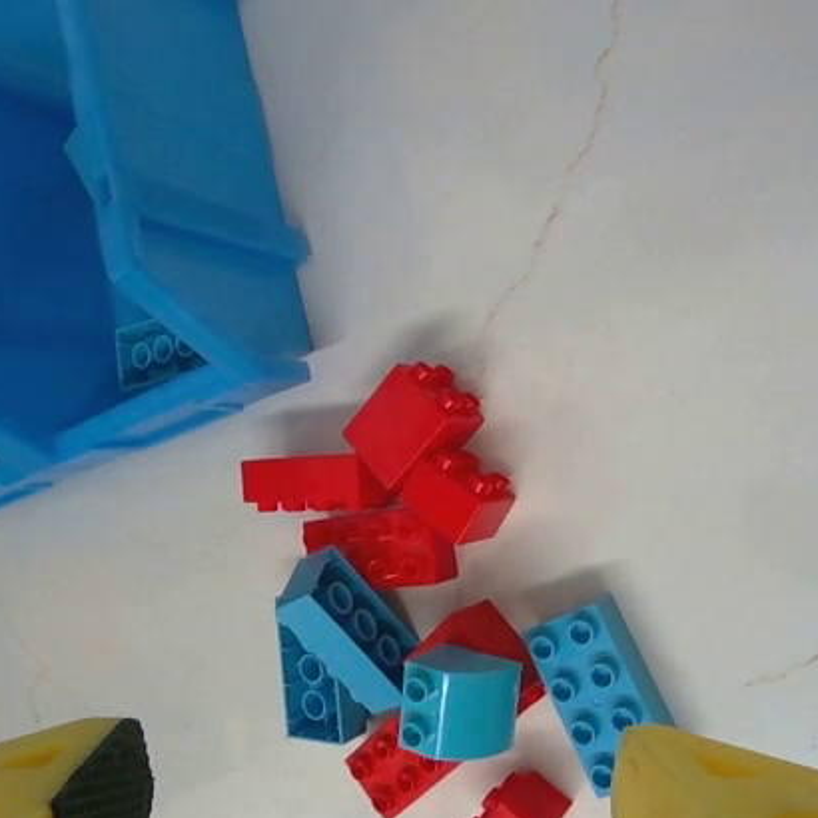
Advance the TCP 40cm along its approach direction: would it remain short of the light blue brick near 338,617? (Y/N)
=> N
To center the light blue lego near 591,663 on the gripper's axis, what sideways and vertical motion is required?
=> 7.6cm right, 11.0cm down
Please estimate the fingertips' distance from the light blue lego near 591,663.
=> 20.0cm
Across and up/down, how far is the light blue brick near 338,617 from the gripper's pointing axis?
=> 1.5cm left, 11.7cm down
